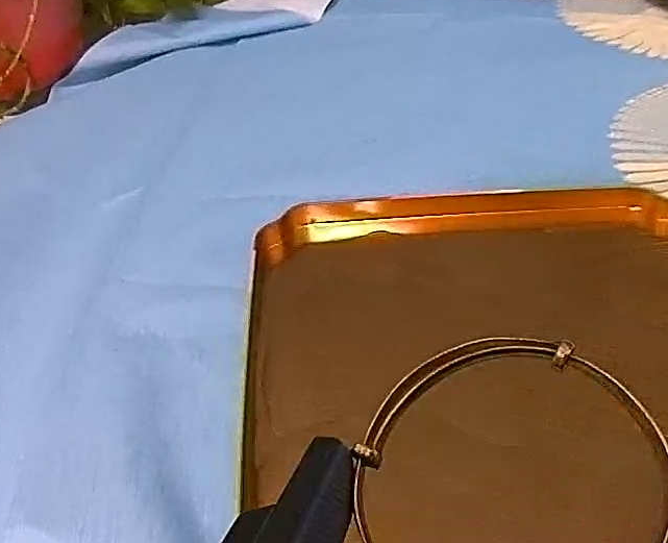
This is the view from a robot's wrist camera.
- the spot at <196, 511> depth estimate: 10.0 inches
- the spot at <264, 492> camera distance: 10.3 inches
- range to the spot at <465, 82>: 19.9 inches
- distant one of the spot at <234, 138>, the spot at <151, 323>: the spot at <234, 138>
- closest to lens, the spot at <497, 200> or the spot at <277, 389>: the spot at <277, 389>
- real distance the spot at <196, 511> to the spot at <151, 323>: 4.6 inches
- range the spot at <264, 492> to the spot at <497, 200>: 8.4 inches
